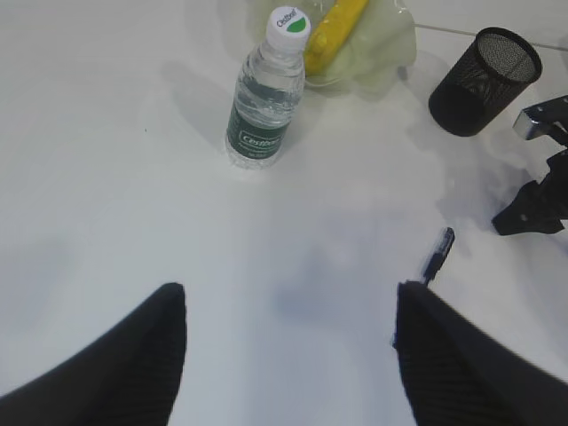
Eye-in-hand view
**Question:** Along the viewing direction, how far away is the spot at (532,23) (centimetres)? Just the number.
**Answer:** 69.9

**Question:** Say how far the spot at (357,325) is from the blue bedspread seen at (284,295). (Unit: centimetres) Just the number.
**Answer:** blue bedspread not found

**Question:** At which pixel can you see a bottle, and how far away, in centimetres?
**Answer:** (264,92), 36.3 centimetres

**Question:** Locate the pen holder and estimate the distance from the camera (centimetres).
**Answer:** (485,79), 48.0 centimetres

**Question:** Depth to the spot at (439,161), please. (Unit: centimetres) Just the number.
**Answer:** 52.6

